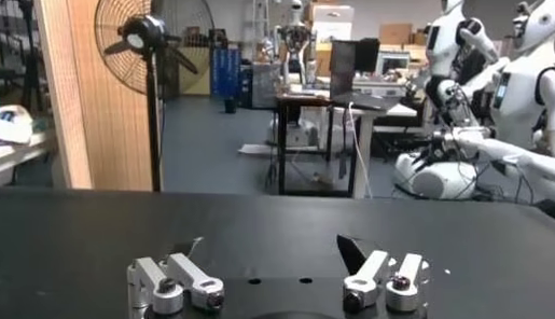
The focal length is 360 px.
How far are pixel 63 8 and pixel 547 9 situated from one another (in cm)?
188.1

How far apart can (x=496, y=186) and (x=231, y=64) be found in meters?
5.224

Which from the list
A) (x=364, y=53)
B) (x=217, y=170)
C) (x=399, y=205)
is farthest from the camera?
(x=364, y=53)

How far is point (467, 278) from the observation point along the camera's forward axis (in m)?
0.426

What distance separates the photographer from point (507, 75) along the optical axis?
5.312ft

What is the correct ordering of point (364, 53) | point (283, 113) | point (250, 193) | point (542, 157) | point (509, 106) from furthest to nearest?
point (364, 53), point (250, 193), point (283, 113), point (509, 106), point (542, 157)

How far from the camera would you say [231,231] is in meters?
0.504

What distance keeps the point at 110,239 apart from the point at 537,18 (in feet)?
5.855

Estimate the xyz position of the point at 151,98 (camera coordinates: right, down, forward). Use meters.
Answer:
(-0.509, -0.245, 1.399)

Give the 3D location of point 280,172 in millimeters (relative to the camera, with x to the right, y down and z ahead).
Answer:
(17, 91, 2419)

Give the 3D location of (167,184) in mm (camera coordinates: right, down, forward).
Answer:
(-871, 199, 2751)

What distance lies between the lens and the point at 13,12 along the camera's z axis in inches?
157.54

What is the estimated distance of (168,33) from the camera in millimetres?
1366

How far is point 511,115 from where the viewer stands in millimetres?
1592

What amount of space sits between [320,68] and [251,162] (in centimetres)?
148.2

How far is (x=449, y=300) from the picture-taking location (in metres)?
0.387

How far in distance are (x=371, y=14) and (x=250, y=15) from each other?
7.605 feet

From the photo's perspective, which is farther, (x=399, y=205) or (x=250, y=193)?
(x=250, y=193)

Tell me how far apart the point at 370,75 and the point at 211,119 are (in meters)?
2.500

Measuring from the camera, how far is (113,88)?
183.2 cm

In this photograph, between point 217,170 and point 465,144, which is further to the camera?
point 217,170

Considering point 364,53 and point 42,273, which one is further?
point 364,53

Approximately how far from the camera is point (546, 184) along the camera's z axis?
1558 mm
